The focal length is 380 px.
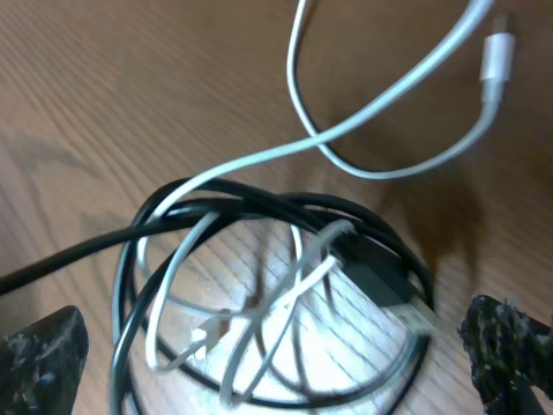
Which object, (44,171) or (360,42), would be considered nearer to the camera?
(360,42)

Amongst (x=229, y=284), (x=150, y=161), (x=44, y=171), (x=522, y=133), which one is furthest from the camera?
(x=44, y=171)

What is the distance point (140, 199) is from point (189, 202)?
126 mm

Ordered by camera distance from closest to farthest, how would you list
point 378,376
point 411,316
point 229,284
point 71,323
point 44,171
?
1. point 71,323
2. point 411,316
3. point 378,376
4. point 229,284
5. point 44,171

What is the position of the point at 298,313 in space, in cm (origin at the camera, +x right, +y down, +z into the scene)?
(1.1, 5.2, 18.5)

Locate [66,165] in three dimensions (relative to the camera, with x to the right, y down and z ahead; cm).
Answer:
(-15.0, -3.0, 26.1)

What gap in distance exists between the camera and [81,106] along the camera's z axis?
0.255 m

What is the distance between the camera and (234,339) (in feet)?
0.657

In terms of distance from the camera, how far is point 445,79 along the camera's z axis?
159 millimetres

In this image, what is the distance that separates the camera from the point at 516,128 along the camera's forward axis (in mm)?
148

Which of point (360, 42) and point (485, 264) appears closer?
point (485, 264)

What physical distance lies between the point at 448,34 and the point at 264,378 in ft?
0.598

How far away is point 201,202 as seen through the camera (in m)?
0.117

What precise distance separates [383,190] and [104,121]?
18.6 cm

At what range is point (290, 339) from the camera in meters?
0.187

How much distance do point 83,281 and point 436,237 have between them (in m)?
0.222

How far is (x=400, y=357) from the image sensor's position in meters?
0.165

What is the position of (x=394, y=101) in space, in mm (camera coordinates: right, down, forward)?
(52, -47, 168)

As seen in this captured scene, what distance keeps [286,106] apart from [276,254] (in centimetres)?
7.5

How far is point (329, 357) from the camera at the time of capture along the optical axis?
178 millimetres

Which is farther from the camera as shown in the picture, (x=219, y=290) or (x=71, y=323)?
(x=219, y=290)

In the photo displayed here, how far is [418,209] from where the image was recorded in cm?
16.3

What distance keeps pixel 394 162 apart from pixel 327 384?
108 mm
